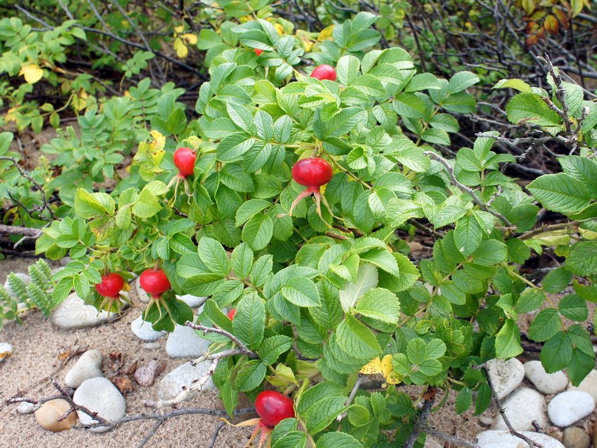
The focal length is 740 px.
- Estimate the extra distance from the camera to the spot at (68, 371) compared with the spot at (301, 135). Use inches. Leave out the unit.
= 6.4
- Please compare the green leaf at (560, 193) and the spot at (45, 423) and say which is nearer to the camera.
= green leaf at (560, 193)
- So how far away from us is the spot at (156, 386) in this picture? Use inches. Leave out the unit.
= 23.4
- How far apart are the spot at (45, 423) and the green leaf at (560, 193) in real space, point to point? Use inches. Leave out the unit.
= 16.1
